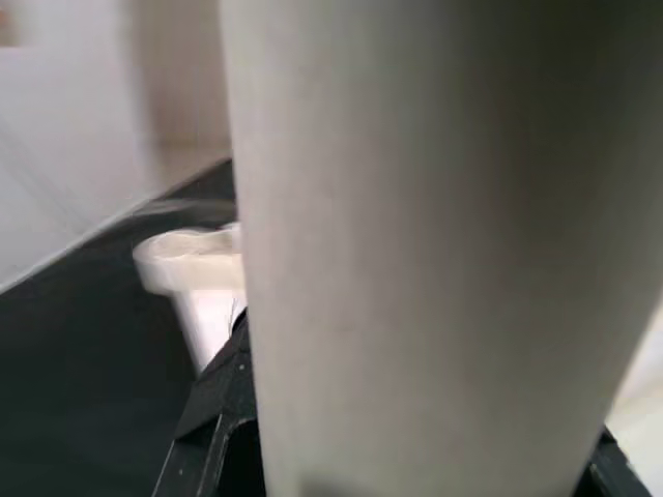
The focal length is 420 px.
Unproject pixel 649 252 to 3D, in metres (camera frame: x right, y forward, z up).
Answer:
(0.039, 0.052, -0.001)

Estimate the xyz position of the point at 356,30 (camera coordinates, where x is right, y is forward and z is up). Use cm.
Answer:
(0.2, 4.2, 2.1)

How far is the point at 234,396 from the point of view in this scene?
6.3cm

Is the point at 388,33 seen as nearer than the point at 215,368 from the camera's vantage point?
Yes

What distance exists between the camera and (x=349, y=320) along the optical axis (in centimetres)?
5.3

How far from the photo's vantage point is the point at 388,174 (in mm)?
46

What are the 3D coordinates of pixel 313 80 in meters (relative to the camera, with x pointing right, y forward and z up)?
(-0.002, 0.045, 0.018)

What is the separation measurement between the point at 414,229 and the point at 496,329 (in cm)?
1.6

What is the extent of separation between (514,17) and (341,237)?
1.11 inches

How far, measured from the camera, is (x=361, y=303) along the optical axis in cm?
5.2

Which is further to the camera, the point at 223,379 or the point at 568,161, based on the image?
the point at 223,379

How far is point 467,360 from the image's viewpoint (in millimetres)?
52

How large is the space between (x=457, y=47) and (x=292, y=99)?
0.02 metres

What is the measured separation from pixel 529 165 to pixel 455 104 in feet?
0.03

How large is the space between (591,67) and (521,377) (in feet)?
0.12

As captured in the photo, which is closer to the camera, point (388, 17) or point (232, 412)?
point (388, 17)

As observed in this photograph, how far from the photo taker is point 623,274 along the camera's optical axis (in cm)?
5.1

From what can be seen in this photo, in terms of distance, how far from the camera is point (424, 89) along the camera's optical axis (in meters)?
0.04

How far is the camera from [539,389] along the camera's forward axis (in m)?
0.06

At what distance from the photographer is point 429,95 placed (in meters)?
0.04

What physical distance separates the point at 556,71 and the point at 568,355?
35mm
